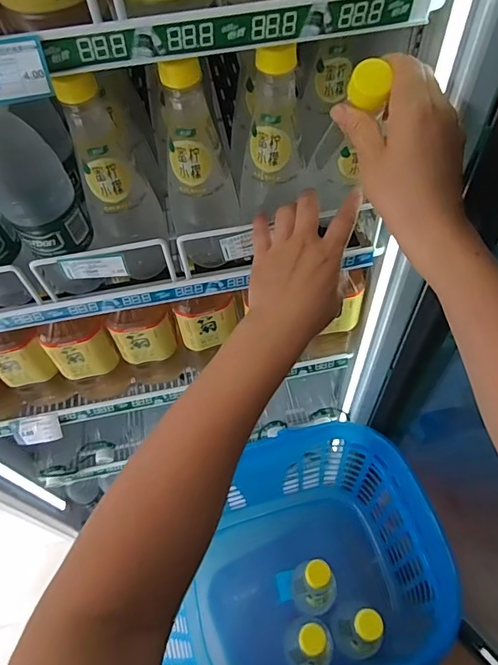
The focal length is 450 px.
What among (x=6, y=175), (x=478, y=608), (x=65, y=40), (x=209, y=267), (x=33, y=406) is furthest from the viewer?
(x=478, y=608)

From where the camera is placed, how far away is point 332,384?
921mm

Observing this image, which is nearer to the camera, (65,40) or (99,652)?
(99,652)

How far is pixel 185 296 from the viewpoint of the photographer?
0.491 m

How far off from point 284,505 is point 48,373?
18.37 inches

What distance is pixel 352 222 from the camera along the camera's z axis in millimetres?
393

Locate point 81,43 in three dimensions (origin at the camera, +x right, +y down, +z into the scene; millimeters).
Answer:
(-106, -183, 274)

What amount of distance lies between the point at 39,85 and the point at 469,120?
30.3 centimetres

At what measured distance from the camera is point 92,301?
47.9 centimetres

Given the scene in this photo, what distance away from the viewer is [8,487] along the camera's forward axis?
765 millimetres

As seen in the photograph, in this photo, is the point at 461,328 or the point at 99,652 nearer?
the point at 99,652

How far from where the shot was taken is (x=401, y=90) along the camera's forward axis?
0.287 meters

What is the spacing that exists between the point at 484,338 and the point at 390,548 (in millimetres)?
587

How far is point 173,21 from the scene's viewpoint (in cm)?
27.0

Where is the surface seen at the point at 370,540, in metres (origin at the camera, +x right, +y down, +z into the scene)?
(0.207, 0.351, 0.797)

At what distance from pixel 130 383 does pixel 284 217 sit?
0.414 m

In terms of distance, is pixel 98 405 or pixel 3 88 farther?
pixel 98 405

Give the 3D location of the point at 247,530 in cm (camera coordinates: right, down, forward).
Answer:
(-0.3, 34.2, 81.2)

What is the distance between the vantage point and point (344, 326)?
0.639 meters

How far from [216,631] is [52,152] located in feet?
2.451

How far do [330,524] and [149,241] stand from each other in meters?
0.635

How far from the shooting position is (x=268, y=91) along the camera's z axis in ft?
1.128

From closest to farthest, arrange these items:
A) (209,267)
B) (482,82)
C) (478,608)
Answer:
(482,82)
(209,267)
(478,608)
